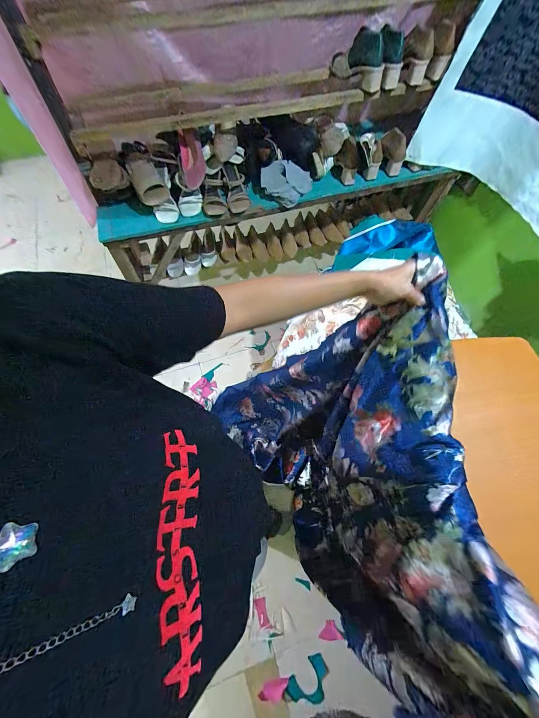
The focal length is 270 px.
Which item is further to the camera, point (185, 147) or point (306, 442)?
point (306, 442)

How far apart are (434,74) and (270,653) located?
2060 mm

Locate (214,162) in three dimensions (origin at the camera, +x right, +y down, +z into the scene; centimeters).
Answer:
(-20.3, -73.1, 101.1)

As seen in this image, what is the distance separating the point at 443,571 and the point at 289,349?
0.790 metres

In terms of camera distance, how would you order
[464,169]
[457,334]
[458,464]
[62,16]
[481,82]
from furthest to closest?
[464,169] → [481,82] → [457,334] → [62,16] → [458,464]

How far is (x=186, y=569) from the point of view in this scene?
0.199 meters

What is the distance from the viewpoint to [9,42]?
642mm

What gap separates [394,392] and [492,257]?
1.338 meters

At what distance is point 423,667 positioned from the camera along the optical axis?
415 mm

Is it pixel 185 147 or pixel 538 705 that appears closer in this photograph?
pixel 538 705

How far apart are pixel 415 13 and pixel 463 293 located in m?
1.150

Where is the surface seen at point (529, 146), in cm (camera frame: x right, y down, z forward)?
(88.8, -72.5, 93.0)

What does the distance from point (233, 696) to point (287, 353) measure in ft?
3.897

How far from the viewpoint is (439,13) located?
2.690 ft

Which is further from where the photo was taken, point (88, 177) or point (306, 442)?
point (306, 442)

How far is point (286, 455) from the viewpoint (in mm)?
1214

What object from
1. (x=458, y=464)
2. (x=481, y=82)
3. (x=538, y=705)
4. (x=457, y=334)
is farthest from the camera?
(x=481, y=82)

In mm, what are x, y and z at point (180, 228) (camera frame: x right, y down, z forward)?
(-321, -474, 986)

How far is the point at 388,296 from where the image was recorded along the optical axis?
0.427 m

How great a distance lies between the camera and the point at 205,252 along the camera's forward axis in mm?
1370

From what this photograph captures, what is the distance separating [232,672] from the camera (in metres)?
0.941

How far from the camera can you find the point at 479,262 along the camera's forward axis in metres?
1.390

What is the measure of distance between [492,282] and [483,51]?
0.919m
